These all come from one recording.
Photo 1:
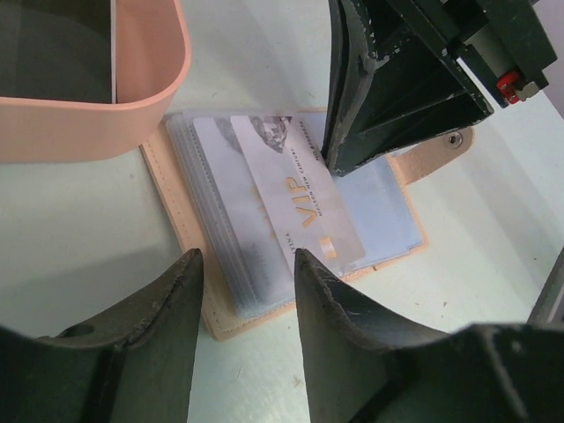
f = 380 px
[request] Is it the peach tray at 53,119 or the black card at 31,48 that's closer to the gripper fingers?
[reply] That would be the peach tray.
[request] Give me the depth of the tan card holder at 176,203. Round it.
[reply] It's roughly 17 centimeters from the lens.
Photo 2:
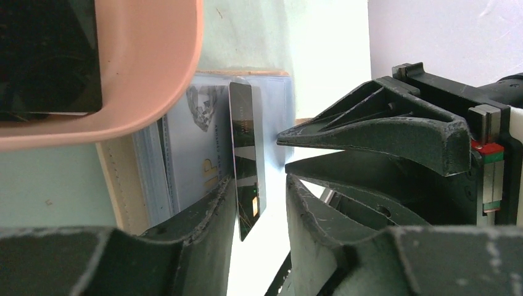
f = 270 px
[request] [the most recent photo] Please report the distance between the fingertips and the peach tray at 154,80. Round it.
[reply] roughly 8 centimeters
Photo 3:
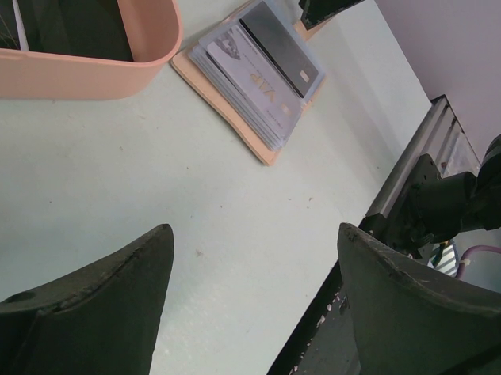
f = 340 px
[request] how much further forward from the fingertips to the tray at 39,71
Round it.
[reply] 5 centimeters.
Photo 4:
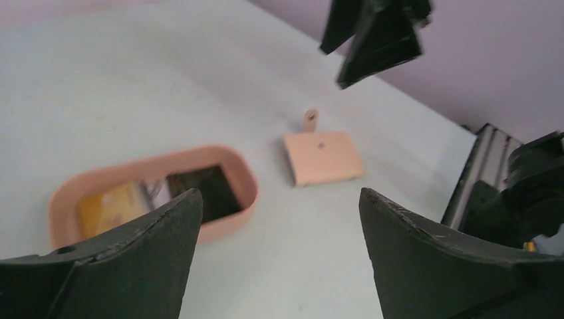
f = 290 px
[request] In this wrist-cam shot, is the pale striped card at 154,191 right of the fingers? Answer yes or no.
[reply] no
